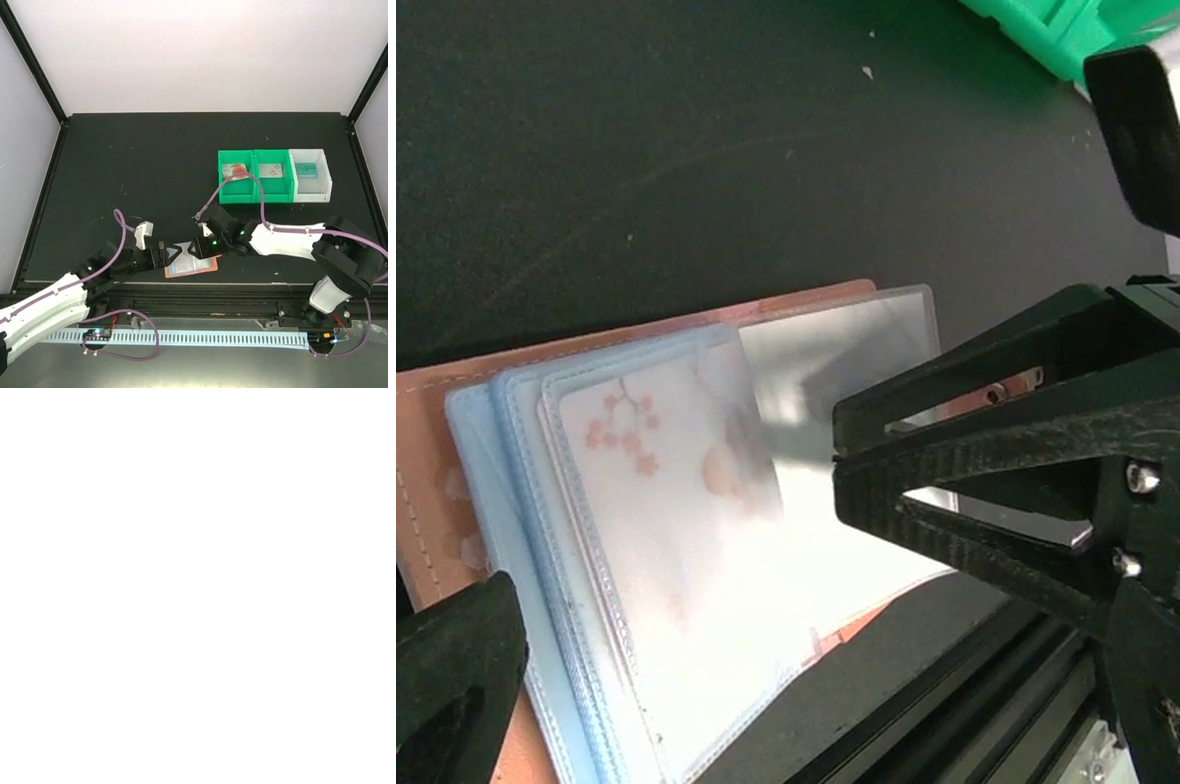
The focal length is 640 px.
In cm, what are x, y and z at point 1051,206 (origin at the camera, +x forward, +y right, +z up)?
(37.7, 15.8, 11.1)

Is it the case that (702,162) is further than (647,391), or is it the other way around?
(702,162)

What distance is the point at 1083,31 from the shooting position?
12.40 inches

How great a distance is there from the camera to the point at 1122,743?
1.190ft

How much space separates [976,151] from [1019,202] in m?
0.050

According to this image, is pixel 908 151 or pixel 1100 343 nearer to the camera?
pixel 1100 343

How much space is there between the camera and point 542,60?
0.472 ft

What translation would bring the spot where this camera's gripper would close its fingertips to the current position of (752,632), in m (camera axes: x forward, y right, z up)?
(0.062, -0.013, -0.025)

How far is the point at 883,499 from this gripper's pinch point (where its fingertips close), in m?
0.050

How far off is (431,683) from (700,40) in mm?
170

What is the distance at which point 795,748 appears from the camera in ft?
0.597

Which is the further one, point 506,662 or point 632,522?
point 632,522

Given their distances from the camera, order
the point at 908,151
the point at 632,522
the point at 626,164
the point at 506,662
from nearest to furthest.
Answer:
1. the point at 506,662
2. the point at 632,522
3. the point at 626,164
4. the point at 908,151

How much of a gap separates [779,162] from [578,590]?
0.453 feet

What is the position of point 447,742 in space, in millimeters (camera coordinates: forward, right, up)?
(82, -43, -44)

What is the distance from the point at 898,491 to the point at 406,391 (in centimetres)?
9.7

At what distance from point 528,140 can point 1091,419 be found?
0.423 feet

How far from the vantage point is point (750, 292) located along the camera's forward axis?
0.185m

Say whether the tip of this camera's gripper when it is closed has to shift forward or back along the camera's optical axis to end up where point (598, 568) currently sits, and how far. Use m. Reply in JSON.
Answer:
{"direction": "forward", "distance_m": 0.032}

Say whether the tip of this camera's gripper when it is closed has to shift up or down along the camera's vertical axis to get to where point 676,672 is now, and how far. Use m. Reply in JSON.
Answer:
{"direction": "down", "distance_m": 0.027}

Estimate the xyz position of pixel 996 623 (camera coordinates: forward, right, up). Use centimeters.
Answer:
(28.5, 9.4, -10.5)

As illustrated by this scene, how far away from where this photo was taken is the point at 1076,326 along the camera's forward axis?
16.0cm

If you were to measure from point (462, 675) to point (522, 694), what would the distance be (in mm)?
44

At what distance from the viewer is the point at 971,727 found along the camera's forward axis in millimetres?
259

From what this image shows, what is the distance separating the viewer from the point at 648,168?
0.163 metres

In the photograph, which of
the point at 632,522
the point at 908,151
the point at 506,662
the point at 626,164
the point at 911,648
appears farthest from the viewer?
the point at 908,151

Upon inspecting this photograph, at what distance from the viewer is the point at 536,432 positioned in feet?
0.397
